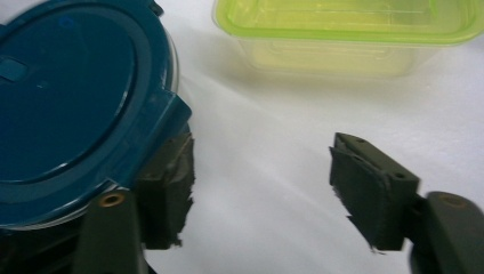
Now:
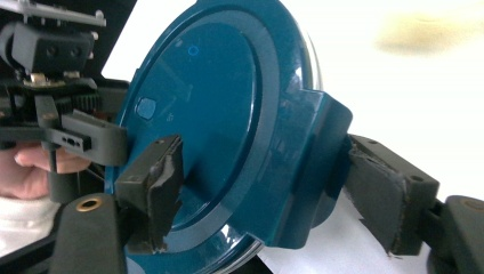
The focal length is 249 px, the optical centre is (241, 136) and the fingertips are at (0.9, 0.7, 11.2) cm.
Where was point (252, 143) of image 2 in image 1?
[118, 122]
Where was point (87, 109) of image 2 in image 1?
out of view
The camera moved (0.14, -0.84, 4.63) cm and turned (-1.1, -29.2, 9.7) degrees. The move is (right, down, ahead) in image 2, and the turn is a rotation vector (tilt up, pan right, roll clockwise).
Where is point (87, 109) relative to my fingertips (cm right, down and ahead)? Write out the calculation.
Same point in image 1: out of view, so can't triangulate
Depth by eye ~ 20.1 cm
Right of the camera ~ -12.6 cm
Down from the camera ~ -2.3 cm
From the fingertips = (right, down, depth) - fingertips = (-12.6, -2.3, 20.1) - (0.9, 0.7, 11.2) = (-13.5, -3.0, 8.9) cm
Would the fingertips close on that exact spot? no
